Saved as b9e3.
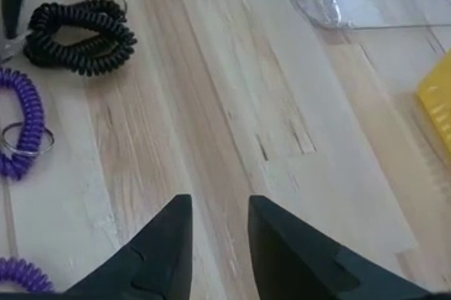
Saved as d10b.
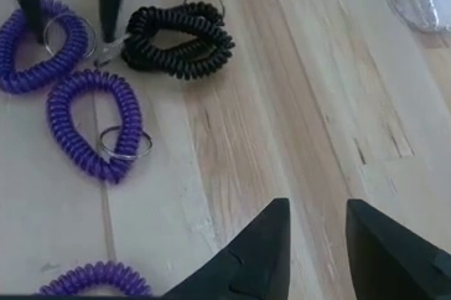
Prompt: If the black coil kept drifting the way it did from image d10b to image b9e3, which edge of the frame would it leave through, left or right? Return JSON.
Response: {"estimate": "left"}

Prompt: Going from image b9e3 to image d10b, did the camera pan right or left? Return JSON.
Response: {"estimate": "left"}

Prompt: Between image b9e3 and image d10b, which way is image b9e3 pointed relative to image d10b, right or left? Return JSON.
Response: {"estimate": "right"}

